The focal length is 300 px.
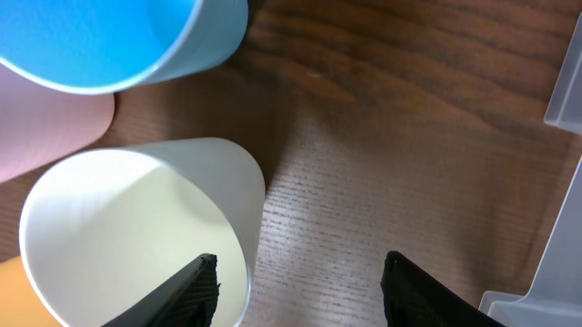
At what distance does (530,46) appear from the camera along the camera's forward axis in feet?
0.475

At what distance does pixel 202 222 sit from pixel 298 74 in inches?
3.89

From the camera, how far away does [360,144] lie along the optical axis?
163 mm

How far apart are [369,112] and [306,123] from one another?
3.4cm

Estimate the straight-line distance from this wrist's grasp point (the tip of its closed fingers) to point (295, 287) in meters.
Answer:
0.104

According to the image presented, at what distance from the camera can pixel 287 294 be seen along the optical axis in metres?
0.191

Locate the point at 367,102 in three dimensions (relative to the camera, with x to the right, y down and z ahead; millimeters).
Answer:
(40, -33, 157)

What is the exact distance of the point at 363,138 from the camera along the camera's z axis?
0.162m

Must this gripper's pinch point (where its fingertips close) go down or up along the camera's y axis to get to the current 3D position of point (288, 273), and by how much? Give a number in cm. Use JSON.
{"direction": "down", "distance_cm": 3.6}

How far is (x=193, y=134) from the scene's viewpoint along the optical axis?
0.168m

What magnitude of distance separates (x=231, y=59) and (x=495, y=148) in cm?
15.0

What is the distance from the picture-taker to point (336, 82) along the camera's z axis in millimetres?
156

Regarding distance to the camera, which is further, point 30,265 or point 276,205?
point 276,205

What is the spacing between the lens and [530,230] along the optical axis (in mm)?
168

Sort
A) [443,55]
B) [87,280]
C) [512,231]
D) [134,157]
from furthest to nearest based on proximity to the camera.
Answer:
[512,231], [443,55], [87,280], [134,157]

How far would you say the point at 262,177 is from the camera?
0.539 feet

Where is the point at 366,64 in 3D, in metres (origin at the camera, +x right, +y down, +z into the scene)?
(0.038, -0.052, 0.152)

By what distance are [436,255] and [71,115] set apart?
205mm

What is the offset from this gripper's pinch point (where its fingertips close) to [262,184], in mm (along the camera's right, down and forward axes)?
(-16, -23, 63)

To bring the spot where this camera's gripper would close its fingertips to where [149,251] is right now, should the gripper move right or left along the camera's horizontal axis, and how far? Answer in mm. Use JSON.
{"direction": "left", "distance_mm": 66}

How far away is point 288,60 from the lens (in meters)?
0.155

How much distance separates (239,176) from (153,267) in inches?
2.38

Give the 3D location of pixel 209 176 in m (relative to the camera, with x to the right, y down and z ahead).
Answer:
(-0.027, 0.004, 0.094)

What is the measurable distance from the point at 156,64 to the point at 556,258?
0.226 meters

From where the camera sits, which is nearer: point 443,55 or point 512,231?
point 443,55

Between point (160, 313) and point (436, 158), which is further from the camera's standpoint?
point (436, 158)

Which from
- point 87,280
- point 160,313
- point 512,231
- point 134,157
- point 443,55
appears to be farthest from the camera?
point 512,231
